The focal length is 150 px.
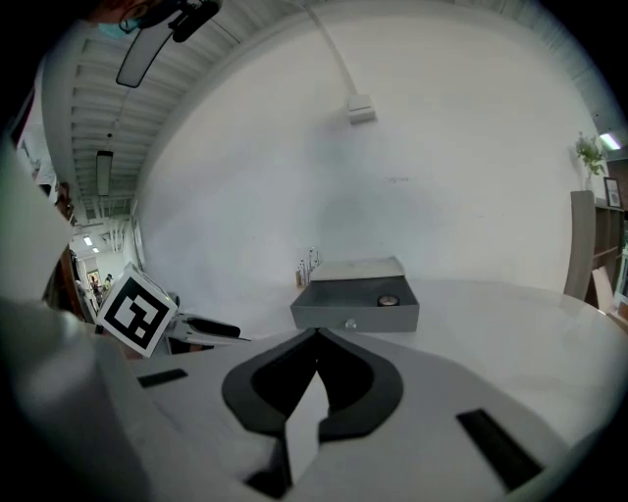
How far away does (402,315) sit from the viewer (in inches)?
8.48

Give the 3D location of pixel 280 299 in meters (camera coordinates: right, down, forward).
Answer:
(-0.117, 0.150, 0.466)

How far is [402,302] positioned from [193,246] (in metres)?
1.126

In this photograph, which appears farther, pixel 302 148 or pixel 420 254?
pixel 302 148

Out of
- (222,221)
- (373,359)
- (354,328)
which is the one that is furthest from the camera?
(222,221)

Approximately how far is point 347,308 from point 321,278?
14.6 cm

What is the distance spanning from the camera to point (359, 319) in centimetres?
24.3

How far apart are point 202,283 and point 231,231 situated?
1.671 feet

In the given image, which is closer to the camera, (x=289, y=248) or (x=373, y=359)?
(x=373, y=359)

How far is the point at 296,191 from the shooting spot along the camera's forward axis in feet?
1.649

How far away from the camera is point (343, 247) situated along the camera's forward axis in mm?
486

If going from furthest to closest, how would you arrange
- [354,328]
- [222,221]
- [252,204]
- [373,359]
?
[222,221]
[252,204]
[354,328]
[373,359]

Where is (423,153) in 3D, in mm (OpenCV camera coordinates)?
(324, -304, 340)

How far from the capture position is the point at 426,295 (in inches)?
12.66

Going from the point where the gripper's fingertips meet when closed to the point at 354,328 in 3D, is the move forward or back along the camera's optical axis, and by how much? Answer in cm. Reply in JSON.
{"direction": "forward", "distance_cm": 14.2}

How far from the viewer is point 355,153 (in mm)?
410

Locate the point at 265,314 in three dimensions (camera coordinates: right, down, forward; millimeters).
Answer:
(-141, 169, 386)

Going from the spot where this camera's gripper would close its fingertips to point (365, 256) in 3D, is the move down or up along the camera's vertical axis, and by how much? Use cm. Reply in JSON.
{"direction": "up", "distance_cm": 4.4}

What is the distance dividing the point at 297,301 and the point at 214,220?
0.679 m

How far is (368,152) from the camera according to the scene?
15.63 inches

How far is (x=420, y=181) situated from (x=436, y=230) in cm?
15.5

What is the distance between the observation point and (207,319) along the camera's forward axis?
20.9 cm

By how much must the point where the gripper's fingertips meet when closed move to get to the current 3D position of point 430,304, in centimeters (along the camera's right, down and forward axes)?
(26.8, 6.3, 17.4)

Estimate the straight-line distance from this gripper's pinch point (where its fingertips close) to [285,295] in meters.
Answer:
0.405

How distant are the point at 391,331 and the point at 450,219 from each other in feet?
1.264

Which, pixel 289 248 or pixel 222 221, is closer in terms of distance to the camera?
pixel 289 248

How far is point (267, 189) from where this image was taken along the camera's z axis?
0.541 metres
